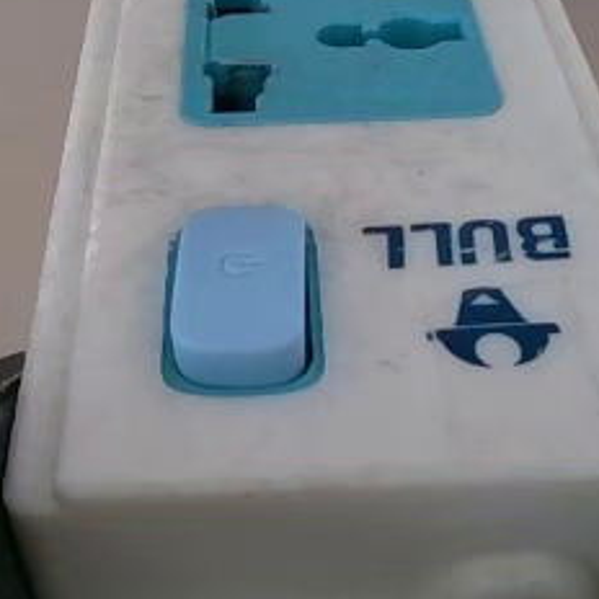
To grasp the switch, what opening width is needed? around 1.1 cm
